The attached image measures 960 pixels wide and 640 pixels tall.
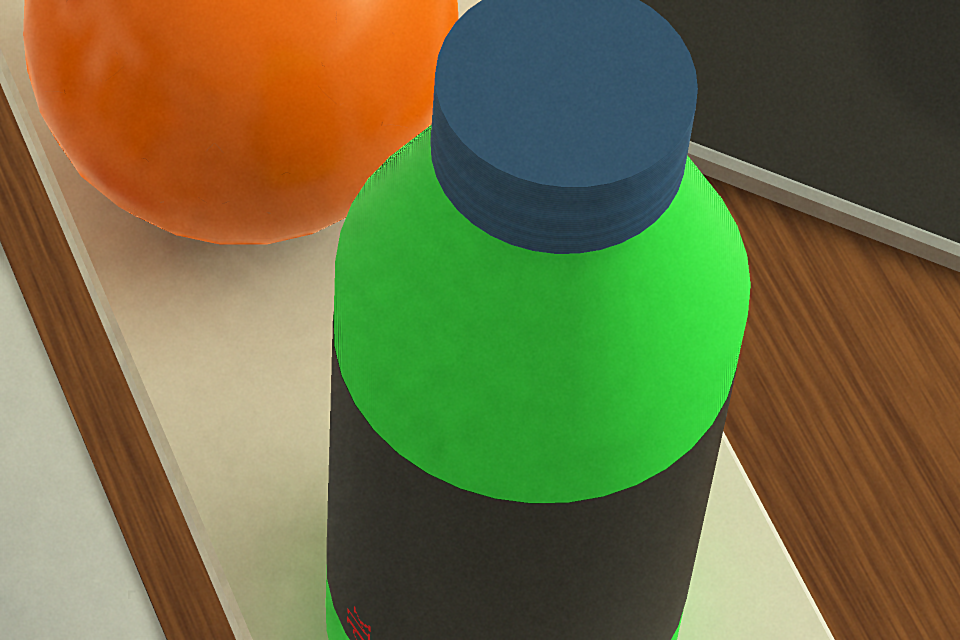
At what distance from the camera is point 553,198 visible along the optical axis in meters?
0.365

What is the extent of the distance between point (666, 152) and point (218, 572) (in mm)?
138

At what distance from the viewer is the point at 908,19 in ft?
2.292

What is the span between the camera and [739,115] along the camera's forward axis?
68.2 cm

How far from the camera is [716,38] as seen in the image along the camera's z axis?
0.693 m

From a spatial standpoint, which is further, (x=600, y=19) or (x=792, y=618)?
(x=792, y=618)

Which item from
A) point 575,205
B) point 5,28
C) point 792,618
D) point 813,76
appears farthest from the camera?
point 813,76

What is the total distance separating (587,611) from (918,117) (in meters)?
0.282

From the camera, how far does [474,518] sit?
40.4cm

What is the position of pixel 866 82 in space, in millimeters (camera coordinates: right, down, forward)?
(82, -50, 689)

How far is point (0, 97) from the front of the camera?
68.5 centimetres

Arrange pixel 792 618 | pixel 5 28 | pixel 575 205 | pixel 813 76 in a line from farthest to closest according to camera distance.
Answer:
pixel 813 76 > pixel 5 28 > pixel 792 618 > pixel 575 205

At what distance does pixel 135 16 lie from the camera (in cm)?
46.5

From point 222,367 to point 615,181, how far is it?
0.478 feet

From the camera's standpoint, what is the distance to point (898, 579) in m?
0.631

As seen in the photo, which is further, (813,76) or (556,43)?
(813,76)

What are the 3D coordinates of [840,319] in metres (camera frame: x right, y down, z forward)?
(0.073, 0.000, 0.664)

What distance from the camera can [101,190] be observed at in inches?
19.27

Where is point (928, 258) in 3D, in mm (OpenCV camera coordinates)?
(92, -13, 672)

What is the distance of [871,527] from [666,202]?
0.894 ft

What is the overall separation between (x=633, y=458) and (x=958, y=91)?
31.1cm

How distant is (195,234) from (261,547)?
0.158 ft
